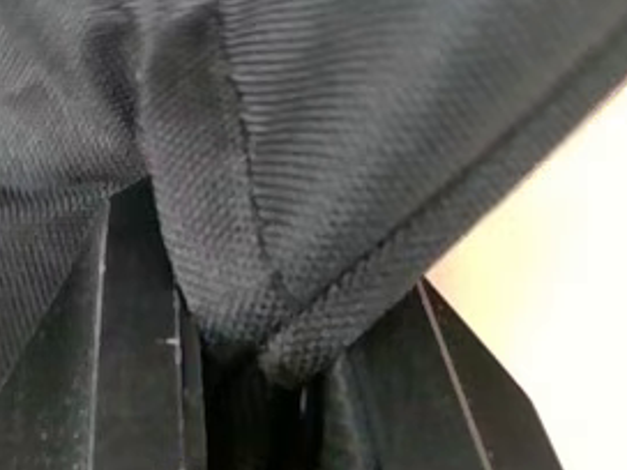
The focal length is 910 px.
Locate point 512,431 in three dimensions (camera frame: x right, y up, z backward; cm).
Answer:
(1.4, -1.4, -6.9)

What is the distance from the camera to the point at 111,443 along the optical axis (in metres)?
0.06

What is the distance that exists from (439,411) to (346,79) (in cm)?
2.6

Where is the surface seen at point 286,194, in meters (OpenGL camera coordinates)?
(-0.002, 0.003, -0.071)

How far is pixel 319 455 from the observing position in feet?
0.23

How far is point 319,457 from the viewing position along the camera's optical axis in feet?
0.23

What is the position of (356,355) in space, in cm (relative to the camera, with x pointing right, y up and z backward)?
(0.3, -0.9, -6.8)

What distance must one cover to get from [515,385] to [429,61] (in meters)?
0.03

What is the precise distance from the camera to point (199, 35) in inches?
2.97

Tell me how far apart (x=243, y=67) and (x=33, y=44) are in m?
0.03

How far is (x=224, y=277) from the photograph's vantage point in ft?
0.23

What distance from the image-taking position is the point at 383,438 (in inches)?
2.59

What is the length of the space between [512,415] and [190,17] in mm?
40

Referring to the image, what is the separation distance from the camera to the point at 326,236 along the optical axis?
0.07m

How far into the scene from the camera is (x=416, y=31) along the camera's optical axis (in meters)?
0.07

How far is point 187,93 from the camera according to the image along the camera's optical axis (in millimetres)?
73
